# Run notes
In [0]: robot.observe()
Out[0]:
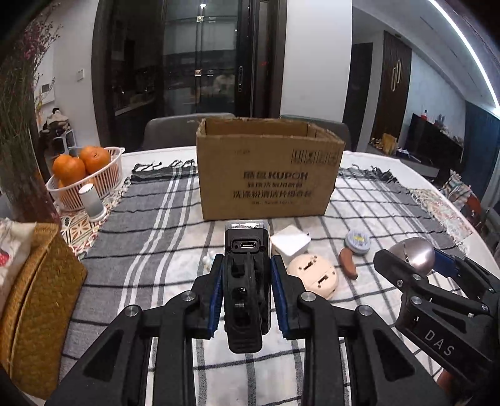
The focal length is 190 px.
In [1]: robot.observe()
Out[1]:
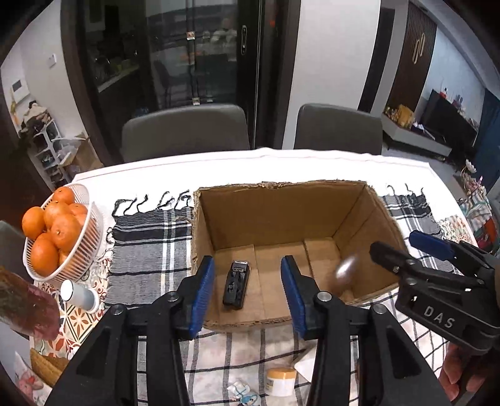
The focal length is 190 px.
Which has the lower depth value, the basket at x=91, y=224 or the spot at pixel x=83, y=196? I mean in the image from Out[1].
That would be the basket at x=91, y=224.
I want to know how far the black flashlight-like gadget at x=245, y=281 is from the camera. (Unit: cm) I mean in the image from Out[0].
8.8 centimeters.
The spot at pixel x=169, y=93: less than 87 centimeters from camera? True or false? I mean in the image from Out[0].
False
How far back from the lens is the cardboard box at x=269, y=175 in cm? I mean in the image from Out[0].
Somewhere near 28.5 centimeters.
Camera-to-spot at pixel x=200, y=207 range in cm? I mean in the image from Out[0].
It's 36.5 centimeters away.
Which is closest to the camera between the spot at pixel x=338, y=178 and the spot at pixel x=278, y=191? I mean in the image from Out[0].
That's the spot at pixel x=278, y=191.
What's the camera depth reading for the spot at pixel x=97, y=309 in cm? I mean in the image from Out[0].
Somewhere near 17.6 centimeters.
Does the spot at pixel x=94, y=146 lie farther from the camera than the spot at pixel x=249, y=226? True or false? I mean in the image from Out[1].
True
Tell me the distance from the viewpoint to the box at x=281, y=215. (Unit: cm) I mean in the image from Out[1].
The camera is 26.1 centimeters from the box at x=281, y=215.
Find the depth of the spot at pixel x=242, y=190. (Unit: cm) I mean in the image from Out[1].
Somewhere near 21.4 centimeters.
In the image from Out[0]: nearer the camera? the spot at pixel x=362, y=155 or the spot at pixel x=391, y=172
The spot at pixel x=391, y=172, I think.
